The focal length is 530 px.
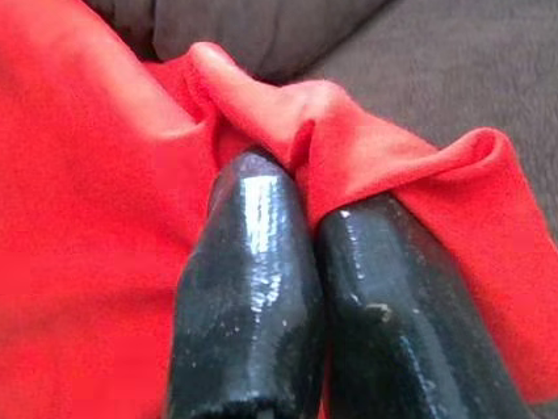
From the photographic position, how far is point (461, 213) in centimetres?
7.7

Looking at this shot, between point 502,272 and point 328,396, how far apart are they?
3.3 cm

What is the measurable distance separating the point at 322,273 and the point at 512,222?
0.032m

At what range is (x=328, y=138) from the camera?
7.5cm

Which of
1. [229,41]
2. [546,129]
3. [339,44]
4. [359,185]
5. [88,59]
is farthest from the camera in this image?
[339,44]

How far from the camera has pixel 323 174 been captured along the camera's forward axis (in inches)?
2.87

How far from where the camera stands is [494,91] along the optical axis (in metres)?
0.242

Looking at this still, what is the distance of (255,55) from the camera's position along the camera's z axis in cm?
26.6

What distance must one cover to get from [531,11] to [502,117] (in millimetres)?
69

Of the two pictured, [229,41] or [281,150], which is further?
[229,41]

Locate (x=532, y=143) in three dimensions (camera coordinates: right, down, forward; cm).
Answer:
(10.2, -2.7, 22.3)

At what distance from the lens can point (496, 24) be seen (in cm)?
26.4

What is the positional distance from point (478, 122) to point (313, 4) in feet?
0.328

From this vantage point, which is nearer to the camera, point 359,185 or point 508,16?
point 359,185

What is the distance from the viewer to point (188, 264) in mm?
65

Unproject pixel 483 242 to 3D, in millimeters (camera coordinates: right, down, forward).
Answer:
(29, 5, 78)

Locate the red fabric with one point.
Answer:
(55, 202)

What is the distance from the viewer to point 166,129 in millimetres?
113
